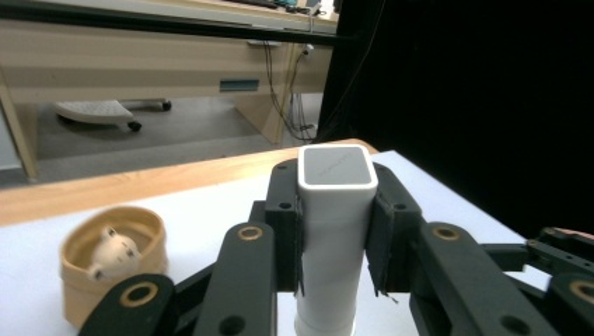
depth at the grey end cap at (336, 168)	0.096m
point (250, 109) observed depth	2.027m
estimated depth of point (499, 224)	0.497m
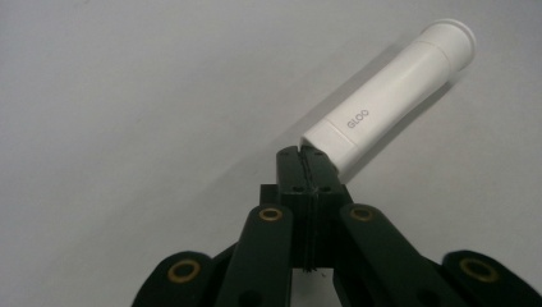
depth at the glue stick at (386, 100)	0.097m
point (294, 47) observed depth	0.148m
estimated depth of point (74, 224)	0.108m
